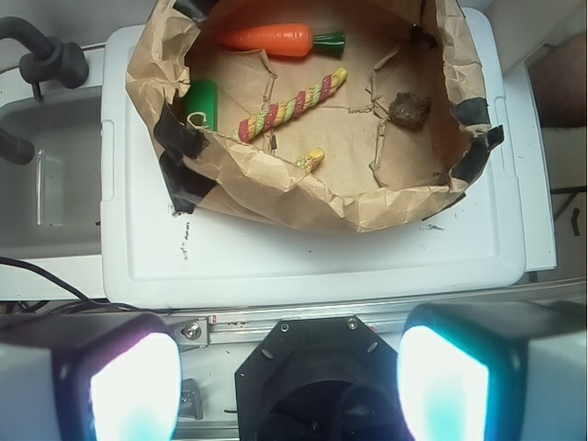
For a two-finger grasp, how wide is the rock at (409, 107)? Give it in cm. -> I'd put it at 3.6 cm.
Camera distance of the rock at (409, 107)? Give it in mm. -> The depth is 273 mm.
